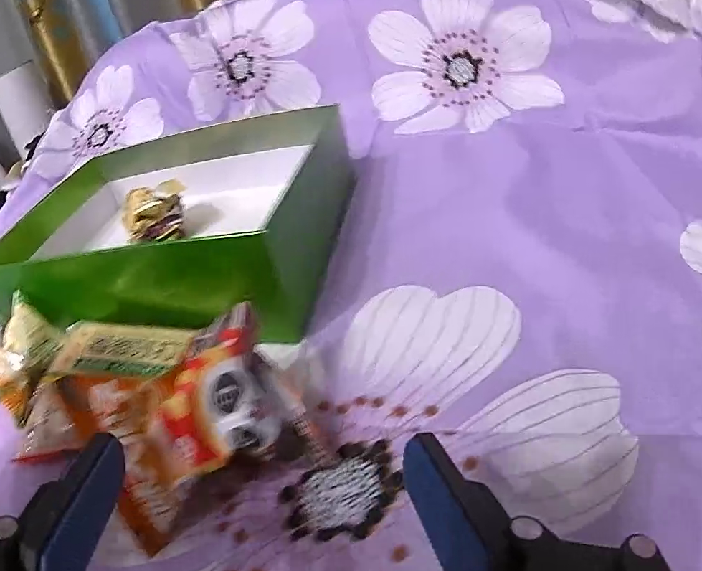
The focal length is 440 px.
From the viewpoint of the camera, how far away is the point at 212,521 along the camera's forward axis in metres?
0.155

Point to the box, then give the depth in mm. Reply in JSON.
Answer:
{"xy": [152, 276], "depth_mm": 218}

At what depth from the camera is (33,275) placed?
234 mm

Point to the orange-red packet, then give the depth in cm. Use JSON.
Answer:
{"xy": [182, 427], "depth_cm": 14.5}

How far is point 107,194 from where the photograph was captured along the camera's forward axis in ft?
1.364

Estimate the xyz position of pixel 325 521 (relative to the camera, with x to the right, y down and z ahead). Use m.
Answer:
(-0.007, 0.090, 0.152)

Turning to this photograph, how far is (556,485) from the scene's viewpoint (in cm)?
14.7

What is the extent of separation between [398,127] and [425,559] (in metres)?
0.432

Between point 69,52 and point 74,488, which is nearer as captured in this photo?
point 74,488

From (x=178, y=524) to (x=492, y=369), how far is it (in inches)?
6.21

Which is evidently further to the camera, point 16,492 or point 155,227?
point 155,227

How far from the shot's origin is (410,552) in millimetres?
137

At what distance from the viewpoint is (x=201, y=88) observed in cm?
57.0

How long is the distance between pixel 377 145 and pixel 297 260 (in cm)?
24.5

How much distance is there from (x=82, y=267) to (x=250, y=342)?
13.3cm

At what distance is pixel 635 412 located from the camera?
0.164 meters

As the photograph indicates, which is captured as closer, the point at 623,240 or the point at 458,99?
the point at 623,240

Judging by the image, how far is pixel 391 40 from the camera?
0.492m

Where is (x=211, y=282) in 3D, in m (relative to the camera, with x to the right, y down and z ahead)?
(-0.070, -0.002, 0.214)
